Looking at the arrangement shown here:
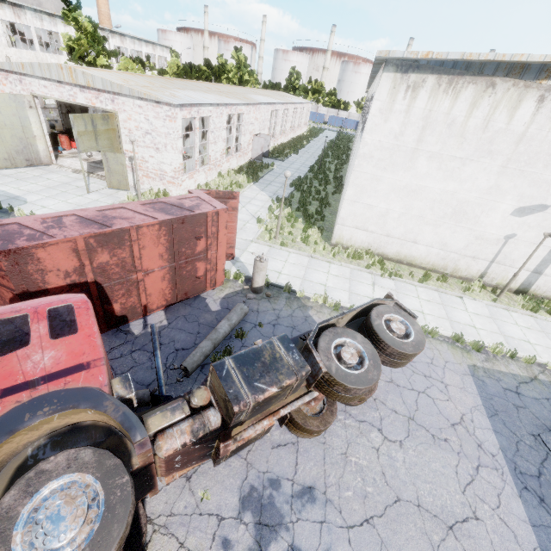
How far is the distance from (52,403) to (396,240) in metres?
13.9

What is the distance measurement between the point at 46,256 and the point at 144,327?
127 inches

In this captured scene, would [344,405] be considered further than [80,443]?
Yes

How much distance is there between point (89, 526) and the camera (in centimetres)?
277

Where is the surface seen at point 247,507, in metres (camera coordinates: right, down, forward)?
(-0.53, 4.37, 5.19)

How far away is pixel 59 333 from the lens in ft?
16.7

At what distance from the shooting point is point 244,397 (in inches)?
151

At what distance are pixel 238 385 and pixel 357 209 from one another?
11.5 m

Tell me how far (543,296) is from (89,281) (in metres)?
18.7

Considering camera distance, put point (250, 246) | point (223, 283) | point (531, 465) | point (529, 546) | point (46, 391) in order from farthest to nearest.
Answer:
1. point (250, 246)
2. point (223, 283)
3. point (531, 465)
4. point (529, 546)
5. point (46, 391)

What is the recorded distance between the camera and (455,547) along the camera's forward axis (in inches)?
204

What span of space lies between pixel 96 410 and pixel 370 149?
42.0 feet

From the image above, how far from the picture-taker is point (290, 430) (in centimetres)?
639

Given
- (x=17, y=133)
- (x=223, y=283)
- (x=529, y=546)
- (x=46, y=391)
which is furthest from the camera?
(x=17, y=133)

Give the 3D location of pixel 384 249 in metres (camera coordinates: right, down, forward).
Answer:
(5.57, -1.34, 14.09)

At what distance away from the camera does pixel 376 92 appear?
1088 centimetres

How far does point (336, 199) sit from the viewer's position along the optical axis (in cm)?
2162

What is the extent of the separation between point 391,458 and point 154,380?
5945 mm

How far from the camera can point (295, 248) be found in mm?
13930

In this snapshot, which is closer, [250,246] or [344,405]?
[344,405]

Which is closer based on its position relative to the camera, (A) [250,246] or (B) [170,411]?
(B) [170,411]

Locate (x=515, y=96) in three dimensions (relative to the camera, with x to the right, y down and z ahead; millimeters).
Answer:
(8628, -6429, 9914)

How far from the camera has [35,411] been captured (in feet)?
10.5
